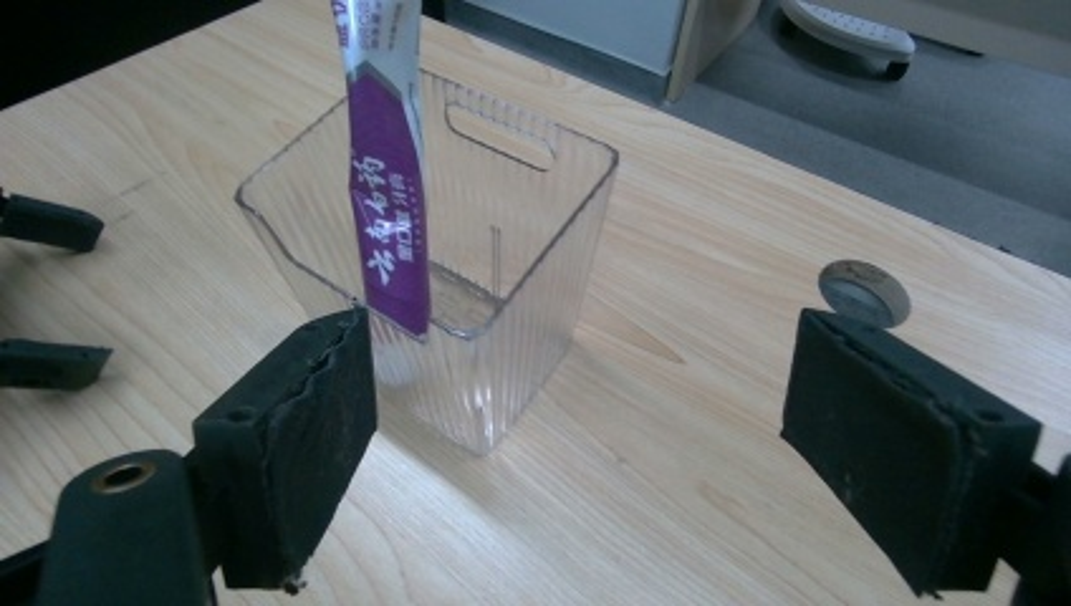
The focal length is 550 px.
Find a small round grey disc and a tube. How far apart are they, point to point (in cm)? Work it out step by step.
Small round grey disc: pixel (867, 296), depth ≈ 31.4 cm
Tube: pixel (385, 190), depth ≈ 21.5 cm
Difference across the image ≈ 25.3 cm
Depth difference = 31.4 − 21.5 = 9.9 cm
Distance = √(difference across the image² + depth difference²) = √(25.3² + 9.9²) = 27.2 cm
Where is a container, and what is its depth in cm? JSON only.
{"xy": [506, 314], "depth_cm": 16.8}
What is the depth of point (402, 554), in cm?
22.1
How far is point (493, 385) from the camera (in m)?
0.191
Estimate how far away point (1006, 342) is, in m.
0.292
